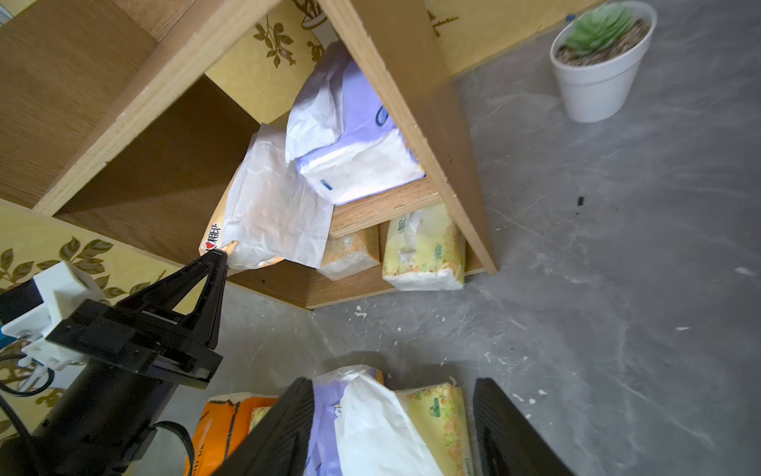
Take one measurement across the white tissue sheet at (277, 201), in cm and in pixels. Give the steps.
Real size ≈ 9.9 cm
Edge pixels: (229, 192), (332, 213)
Size in pixels = sqrt((332 - 229)^2 + (213 - 192)^2) = 105 px
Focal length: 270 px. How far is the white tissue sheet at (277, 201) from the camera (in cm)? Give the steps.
Distance from the camera = focal length * real size / size in pixels = 270 * 9.9 / 105 = 25.5 cm
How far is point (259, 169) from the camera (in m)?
0.24
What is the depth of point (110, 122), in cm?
15.3
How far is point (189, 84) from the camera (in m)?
0.14
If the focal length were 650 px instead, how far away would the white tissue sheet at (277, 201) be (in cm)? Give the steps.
Distance from the camera = focal length * real size / size in pixels = 650 * 9.9 / 105 = 61.3 cm
